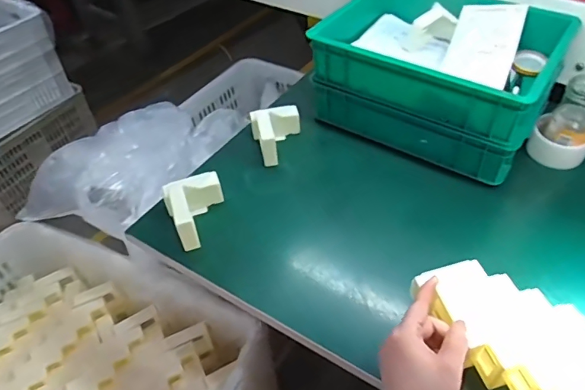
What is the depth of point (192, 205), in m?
0.591
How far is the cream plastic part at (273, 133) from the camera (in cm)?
72.5
